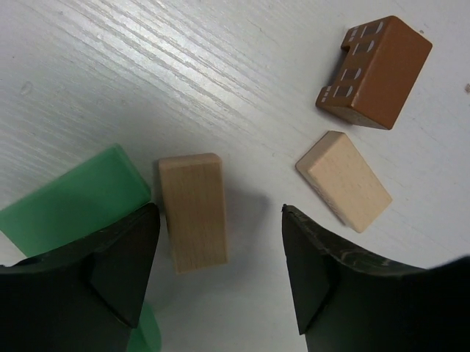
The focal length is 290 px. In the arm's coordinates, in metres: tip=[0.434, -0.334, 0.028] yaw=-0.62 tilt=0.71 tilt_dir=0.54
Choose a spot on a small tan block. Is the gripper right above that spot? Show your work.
Small tan block: at (333, 166)
Spot straight below the gripper: (219, 211)
Error right in the image ≈ 0.064 m
Error up in the image ≈ 0.021 m
Image right, in the arm's axes = (cos(yaw), sin(yaw)) = (cos(-0.62), sin(-0.62)) = (0.814, -0.581)
Image up, in the arm's axes = (-sin(yaw), cos(yaw)) = (0.581, 0.814)
Move = error right × image right + error up × image up = 0.064 × (0.814, -0.581) + 0.021 × (0.581, 0.814) = (0.064, -0.020) m
New position = tip + move = (0.434, -0.334) + (0.064, -0.020) = (0.498, -0.354) m
Distance to move = √(0.064² + (-0.020)²) = 0.067 m
Lined up (within 0.02 m)? 0.067 ≥ 0.02, so no
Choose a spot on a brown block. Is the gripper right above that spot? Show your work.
Brown block: at (369, 91)
Spot straight below the gripper: (219, 211)
Error right in the image ≈ 0.067 m
Error up in the image ≈ 0.060 m
Image right, in the arm's axes = (cos(yaw), sin(yaw)) = (cos(-0.62), sin(-0.62)) = (0.814, -0.581)
Image up, in the arm's axes = (-sin(yaw), cos(yaw)) = (0.581, 0.814)
Move = error right × image right + error up × image up = 0.067 × (0.814, -0.581) + 0.060 × (0.581, 0.814) = (0.089, 0.010) m
New position = tip + move = (0.434, -0.334) + (0.089, 0.010) = (0.523, -0.324) m
Distance to move = √(0.089² + 0.010²) = 0.090 m
Lined up (within 0.02 m)? 0.090 ≥ 0.02, so no
